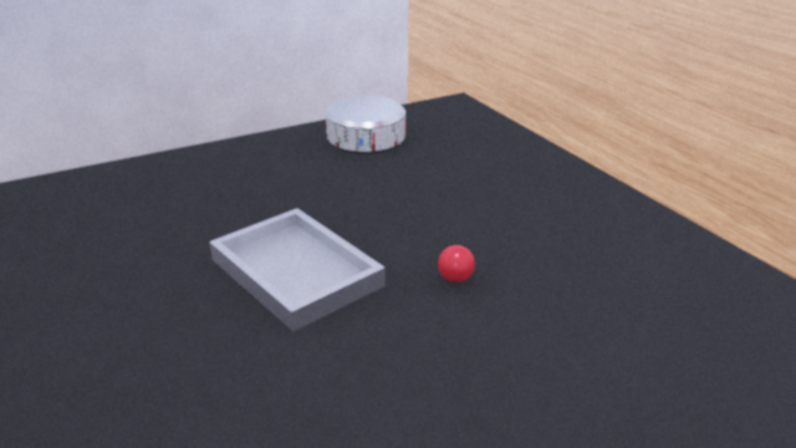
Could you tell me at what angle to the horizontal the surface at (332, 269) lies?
Around 0 deg
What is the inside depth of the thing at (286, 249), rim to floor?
Around 11 mm
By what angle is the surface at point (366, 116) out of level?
Around 1 deg
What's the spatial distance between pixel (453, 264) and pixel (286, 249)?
Around 137 mm
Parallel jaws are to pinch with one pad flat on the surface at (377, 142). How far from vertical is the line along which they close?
Around 90 deg
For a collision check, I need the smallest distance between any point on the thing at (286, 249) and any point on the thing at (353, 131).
Around 149 mm
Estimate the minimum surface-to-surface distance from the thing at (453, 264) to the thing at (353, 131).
Around 218 mm
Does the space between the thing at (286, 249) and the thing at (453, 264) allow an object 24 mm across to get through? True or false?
True
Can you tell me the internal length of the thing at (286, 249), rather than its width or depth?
Around 104 mm
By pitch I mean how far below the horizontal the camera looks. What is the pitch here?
Around 31 deg
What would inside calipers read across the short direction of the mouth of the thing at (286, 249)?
Around 69 mm
